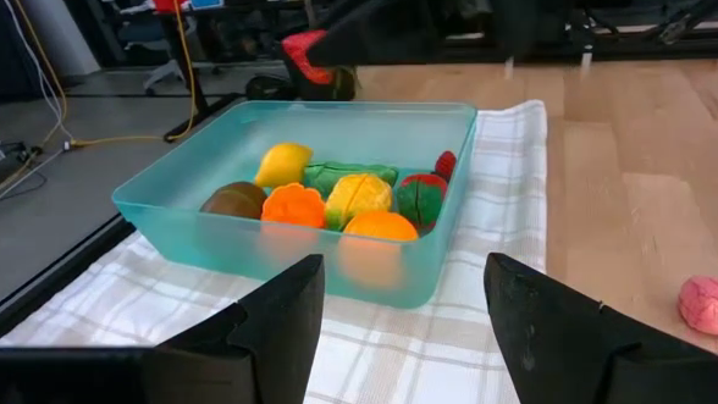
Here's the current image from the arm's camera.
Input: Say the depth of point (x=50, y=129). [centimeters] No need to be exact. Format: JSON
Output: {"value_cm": 327}
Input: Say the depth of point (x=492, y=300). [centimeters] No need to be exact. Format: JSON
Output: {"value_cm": 10}
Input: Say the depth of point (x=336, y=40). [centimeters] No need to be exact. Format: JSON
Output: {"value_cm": 23}
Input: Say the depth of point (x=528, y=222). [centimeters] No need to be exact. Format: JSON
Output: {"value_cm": 30}
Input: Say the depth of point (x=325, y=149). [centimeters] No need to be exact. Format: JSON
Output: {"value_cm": 42}
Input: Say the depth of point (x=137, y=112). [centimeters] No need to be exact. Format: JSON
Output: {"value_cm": 330}
